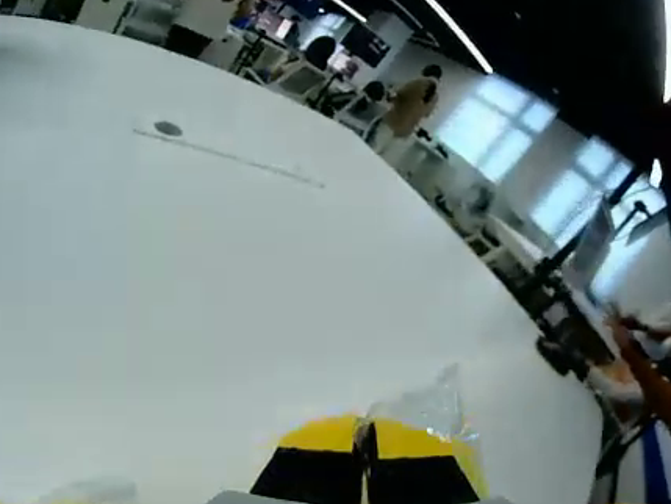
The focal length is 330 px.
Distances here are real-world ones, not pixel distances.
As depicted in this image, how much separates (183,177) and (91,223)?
0.419ft

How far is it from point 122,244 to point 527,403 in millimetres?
458

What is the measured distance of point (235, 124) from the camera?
504 mm

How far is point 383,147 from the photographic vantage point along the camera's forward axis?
3.424 meters

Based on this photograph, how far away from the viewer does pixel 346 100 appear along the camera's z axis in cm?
285.2

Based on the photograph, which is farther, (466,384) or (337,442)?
(466,384)

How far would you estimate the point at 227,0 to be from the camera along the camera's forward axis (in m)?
1.780

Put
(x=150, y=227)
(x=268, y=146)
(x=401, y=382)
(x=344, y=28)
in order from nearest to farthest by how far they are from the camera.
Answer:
(x=150, y=227)
(x=401, y=382)
(x=268, y=146)
(x=344, y=28)

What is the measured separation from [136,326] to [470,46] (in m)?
5.180

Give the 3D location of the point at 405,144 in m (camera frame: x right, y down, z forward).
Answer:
(0.794, -1.246, 3.633)

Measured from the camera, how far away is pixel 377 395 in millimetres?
226

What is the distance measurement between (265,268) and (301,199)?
0.551 feet

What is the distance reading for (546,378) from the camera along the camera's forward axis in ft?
1.410

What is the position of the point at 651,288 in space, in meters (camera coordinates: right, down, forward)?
(3.801, 0.404, 2.614)

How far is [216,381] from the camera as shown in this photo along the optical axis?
0.549 ft

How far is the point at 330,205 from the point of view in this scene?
0.460 metres

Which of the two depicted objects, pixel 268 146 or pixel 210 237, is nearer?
pixel 210 237

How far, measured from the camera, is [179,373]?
0.157 metres

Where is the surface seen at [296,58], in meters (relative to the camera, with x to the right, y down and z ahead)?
(-0.319, -1.421, 2.133)

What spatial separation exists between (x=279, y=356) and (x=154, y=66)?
0.645 meters

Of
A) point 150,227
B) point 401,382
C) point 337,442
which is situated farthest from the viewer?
point 401,382

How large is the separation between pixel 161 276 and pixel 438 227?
649 mm

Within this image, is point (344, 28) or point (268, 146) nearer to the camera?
point (268, 146)
